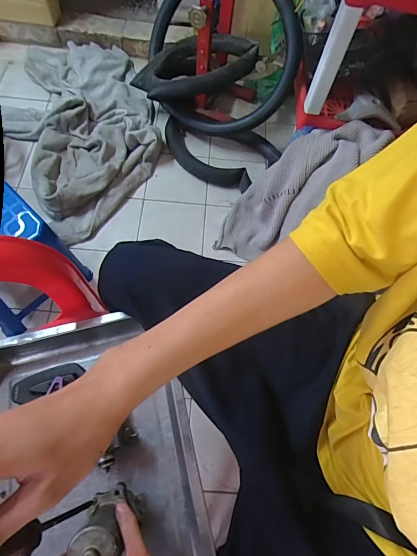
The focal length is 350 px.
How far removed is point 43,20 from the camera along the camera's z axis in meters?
1.400

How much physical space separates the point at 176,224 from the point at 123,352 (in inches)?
36.44

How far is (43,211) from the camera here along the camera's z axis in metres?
1.105

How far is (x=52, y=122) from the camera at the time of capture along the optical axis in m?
1.214

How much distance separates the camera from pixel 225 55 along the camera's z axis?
4.069ft

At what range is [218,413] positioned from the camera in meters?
0.441

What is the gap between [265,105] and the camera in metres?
1.124

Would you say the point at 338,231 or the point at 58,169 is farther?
the point at 58,169

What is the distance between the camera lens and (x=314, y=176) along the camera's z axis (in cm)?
88.3

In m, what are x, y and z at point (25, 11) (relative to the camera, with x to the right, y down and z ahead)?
(-0.713, -1.041, 1.374)

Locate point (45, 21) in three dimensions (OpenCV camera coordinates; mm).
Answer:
(-651, -1020, 1402)

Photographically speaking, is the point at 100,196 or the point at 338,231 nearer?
the point at 338,231

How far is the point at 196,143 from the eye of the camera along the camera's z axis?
1284 millimetres

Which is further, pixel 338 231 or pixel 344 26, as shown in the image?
pixel 344 26

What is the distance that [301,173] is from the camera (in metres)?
0.915

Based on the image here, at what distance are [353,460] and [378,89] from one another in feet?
3.748

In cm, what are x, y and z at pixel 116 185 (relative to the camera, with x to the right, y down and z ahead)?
(-30.0, -30.1, 115.2)

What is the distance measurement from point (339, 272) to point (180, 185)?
972 mm

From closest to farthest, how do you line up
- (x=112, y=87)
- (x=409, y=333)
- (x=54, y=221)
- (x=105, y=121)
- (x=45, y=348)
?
(x=409, y=333), (x=45, y=348), (x=54, y=221), (x=105, y=121), (x=112, y=87)

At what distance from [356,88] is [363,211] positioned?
42.17 inches

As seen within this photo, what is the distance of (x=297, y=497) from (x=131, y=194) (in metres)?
0.993

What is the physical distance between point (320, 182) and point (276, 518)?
70.7cm

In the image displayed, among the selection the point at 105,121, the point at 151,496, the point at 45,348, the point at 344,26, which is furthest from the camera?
the point at 105,121
